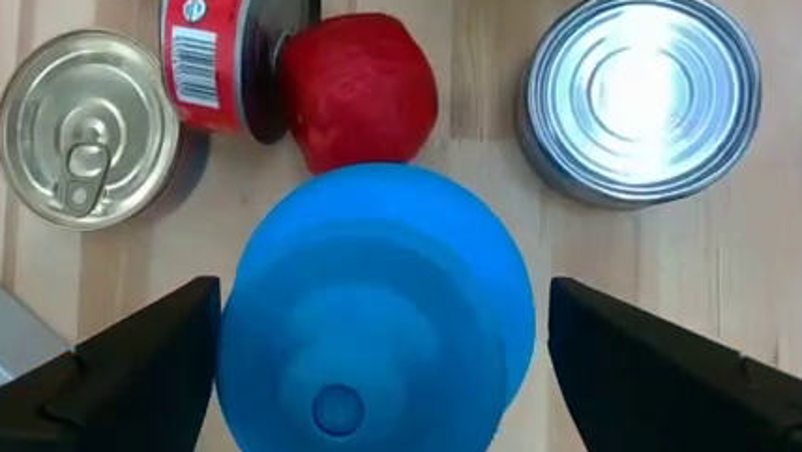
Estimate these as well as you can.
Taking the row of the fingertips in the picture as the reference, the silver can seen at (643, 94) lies above it.
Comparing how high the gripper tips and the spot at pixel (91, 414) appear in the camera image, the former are higher.
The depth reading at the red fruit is 8 in.
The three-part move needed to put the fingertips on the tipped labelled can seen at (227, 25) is 2 in left, 1 in up and 5 in forward.
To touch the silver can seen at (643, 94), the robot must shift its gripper 4 in right, 0 in up and 5 in forward.
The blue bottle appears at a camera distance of 3 in.
